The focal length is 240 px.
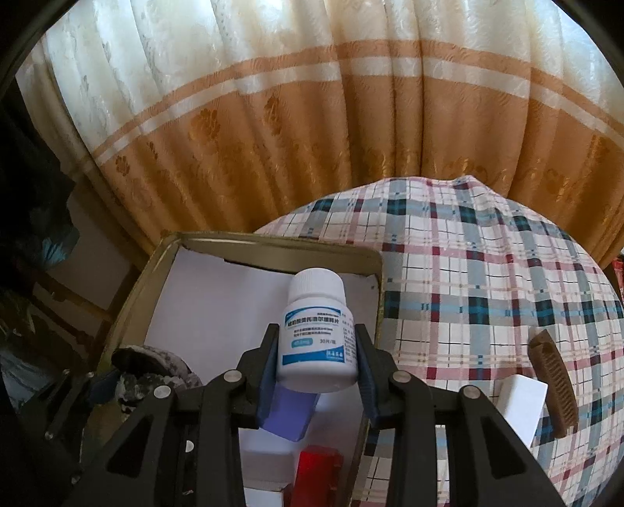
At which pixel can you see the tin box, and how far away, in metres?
(380, 280), 0.149 metres

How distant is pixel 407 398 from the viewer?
6.4 cm

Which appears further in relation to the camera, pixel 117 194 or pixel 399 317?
pixel 117 194

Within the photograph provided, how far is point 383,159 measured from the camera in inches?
15.93

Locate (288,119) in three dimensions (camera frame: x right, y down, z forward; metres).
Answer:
(-0.052, -0.290, 0.401)

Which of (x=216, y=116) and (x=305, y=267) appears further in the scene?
(x=216, y=116)

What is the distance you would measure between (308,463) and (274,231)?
8.37 inches

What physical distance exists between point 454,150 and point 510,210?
0.603 feet

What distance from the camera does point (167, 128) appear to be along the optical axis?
44.1cm

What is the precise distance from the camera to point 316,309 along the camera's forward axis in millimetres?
100

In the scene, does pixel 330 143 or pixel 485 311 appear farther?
pixel 330 143

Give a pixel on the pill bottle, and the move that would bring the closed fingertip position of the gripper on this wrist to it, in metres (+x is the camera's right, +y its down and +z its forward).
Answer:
[318, 339], offset (0.000, -0.009, -0.039)

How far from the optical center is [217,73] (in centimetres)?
35.6

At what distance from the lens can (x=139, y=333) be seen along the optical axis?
168 mm

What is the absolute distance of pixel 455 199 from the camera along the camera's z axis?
0.748 feet

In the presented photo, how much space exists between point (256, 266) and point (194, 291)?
0.06 metres

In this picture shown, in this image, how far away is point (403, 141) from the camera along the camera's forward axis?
359mm

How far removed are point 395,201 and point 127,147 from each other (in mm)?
780

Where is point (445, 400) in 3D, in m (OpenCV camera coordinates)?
(0.046, 0.046, 0.066)
